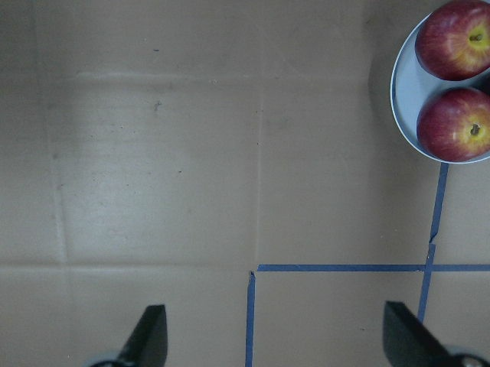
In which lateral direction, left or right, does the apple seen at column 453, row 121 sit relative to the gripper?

right

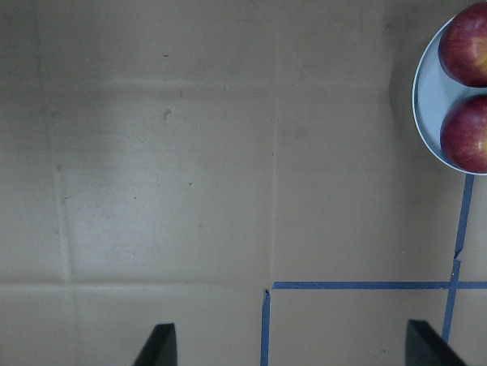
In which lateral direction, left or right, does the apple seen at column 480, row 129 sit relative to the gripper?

right

